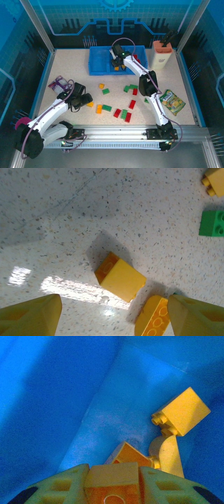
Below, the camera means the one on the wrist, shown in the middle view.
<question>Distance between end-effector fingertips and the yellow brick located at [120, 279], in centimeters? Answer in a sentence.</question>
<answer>Distance from the claw tips to the yellow brick located at [120, 279] is estimated at 3.7 cm.</answer>
